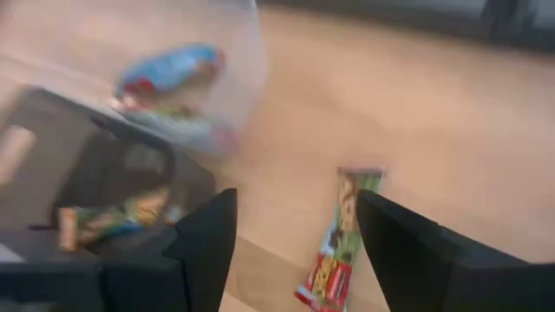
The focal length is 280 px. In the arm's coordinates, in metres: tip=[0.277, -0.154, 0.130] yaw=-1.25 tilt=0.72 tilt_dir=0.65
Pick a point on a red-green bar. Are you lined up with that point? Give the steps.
Red-green bar: at (334, 251)
Where the gripper would land if it went straight down: (334, 225)
Error right in the picture ≈ -0.001 m
Error up in the picture ≈ -0.022 m
Picture right, in the arm's axes = (cos(yaw), sin(yaw)) = (cos(-1.25), sin(-1.25)) = (0.315, -0.949)
Picture up, in the arm's axes = (-sin(yaw), cos(yaw)) = (0.949, 0.315)
Move = error right * picture right + error up * picture up = -0.001 * (0.315, -0.949) + (-0.022) * (0.949, 0.315) = (-0.021, -0.006) m
Goal = tip + move = (0.277, -0.154) + (-0.021, -0.006) = (0.256, -0.160) m
Distance to move = sqrt((-0.021)^2 + (-0.006)^2) = 0.022 m
Lined up (within 0.02 m)? 0.022 >= 0.02, so no
